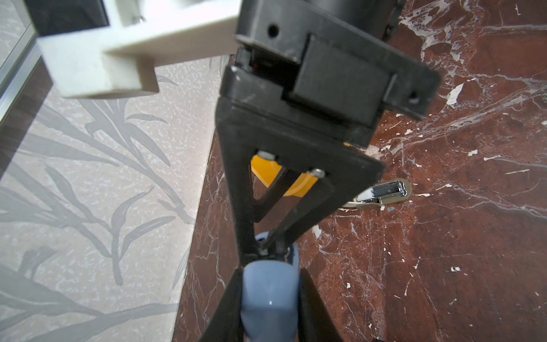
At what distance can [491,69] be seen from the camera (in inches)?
8.75

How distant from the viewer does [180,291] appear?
51.5cm

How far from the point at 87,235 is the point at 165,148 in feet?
0.813

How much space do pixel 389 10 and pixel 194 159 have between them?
1.969 feet

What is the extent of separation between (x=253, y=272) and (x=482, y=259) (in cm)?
23.8

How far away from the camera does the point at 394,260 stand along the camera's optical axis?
0.228 m

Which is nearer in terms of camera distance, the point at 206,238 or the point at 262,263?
the point at 262,263

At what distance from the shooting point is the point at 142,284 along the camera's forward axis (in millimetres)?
457

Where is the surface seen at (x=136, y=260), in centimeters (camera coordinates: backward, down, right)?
(-45.6, 20.2, -32.3)

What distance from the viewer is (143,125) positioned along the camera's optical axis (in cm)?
50.9

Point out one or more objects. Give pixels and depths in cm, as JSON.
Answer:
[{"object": "blue stapler", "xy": [267, 302], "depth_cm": 7.3}, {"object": "silver stapler", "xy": [384, 191], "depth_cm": 24.3}]

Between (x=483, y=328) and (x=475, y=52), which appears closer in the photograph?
(x=483, y=328)

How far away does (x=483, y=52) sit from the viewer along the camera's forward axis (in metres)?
0.231

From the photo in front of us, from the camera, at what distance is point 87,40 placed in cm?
7.1

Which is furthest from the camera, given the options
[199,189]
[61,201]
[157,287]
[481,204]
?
[199,189]

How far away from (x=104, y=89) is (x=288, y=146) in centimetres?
7.7

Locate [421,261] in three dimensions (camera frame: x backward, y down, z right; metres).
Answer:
(-0.212, 0.095, 0.165)

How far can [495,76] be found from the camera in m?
0.218
